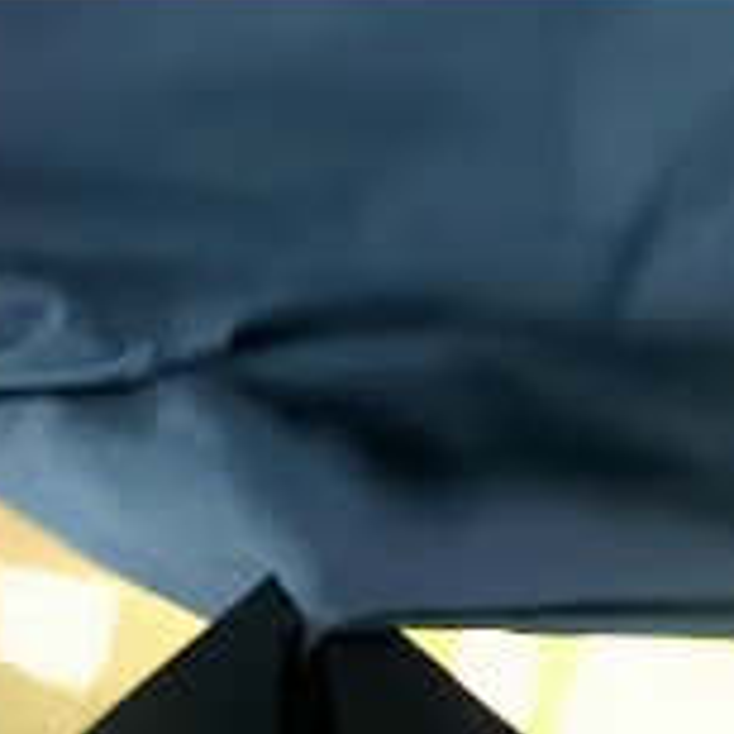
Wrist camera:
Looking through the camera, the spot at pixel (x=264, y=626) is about 14 cm away.
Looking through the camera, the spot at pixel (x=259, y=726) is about 11 cm away.
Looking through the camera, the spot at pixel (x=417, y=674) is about 12 cm away.
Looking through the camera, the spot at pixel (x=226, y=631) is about 14 cm away.
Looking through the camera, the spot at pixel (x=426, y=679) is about 12 cm away.
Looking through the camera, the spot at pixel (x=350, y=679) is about 12 cm away.
